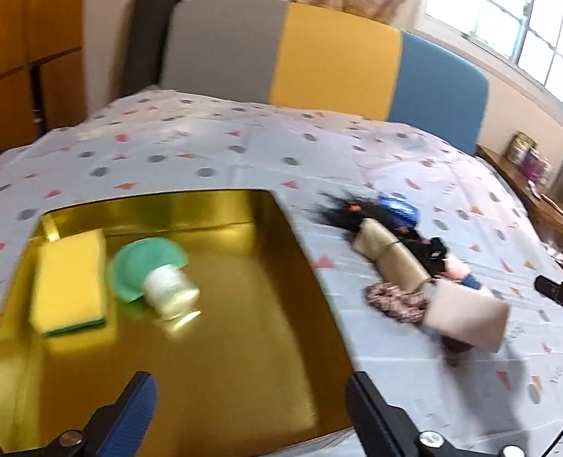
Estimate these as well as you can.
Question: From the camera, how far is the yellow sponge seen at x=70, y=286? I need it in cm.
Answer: 23 centimetres

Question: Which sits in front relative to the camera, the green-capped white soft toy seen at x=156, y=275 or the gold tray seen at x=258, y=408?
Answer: the gold tray

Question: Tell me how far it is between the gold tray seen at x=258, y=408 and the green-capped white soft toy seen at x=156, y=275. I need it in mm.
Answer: 140 millimetres

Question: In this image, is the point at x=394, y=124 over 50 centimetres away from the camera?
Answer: yes

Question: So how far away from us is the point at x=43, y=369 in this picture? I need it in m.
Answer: 0.19 metres

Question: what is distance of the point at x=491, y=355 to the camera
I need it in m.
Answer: 0.31 metres

